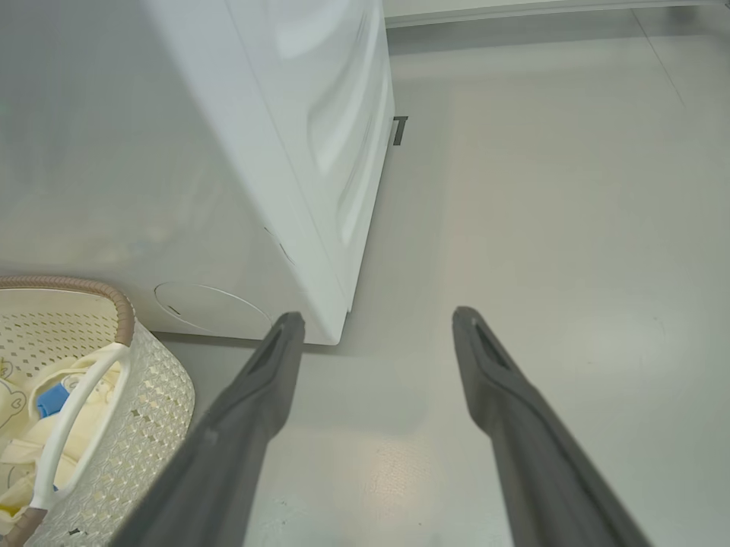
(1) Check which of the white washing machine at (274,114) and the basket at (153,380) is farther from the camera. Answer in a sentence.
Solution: Of the white washing machine at (274,114) and the basket at (153,380), the camera is farther from the basket.
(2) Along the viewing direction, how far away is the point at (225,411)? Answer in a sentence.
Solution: Seen from the camera, the point at (225,411) lies at a depth of 7.4 centimeters.
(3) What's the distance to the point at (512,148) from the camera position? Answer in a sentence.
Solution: Measured from the camera, the point at (512,148) is 53.2 centimeters away.
